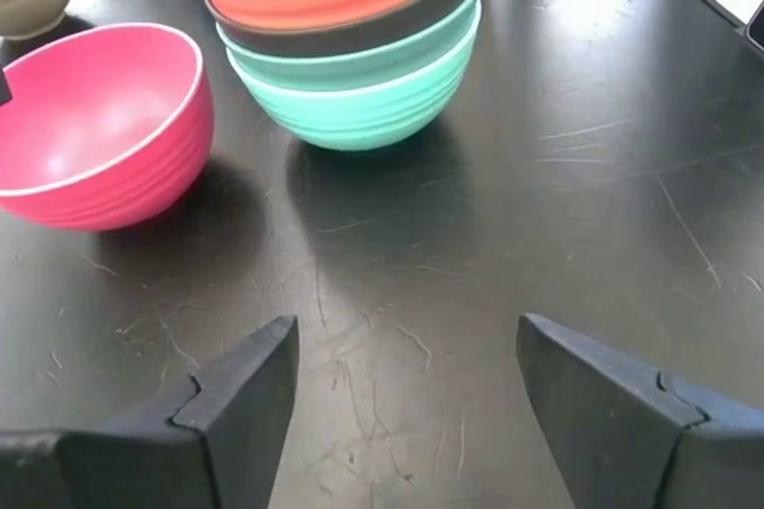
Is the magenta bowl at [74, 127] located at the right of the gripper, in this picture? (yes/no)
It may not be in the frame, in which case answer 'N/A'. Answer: No
